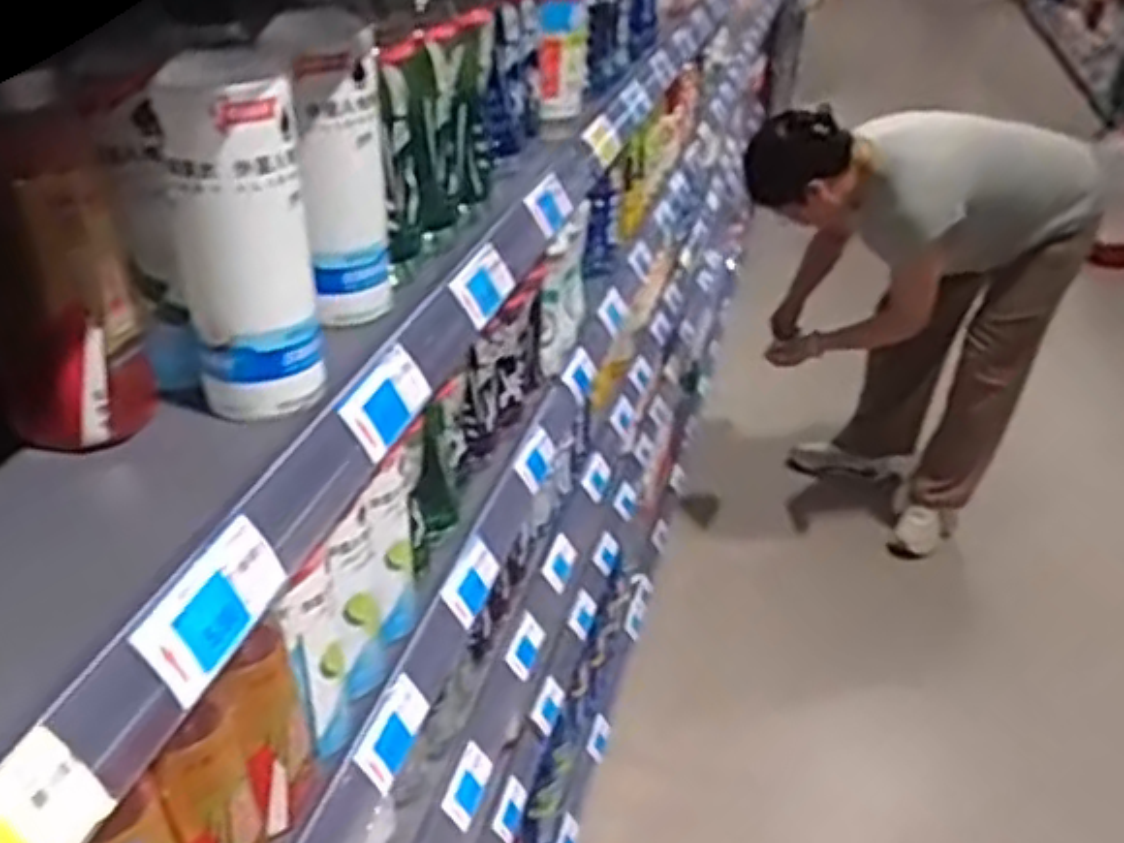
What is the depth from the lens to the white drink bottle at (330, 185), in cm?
68.1
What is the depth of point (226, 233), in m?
0.530
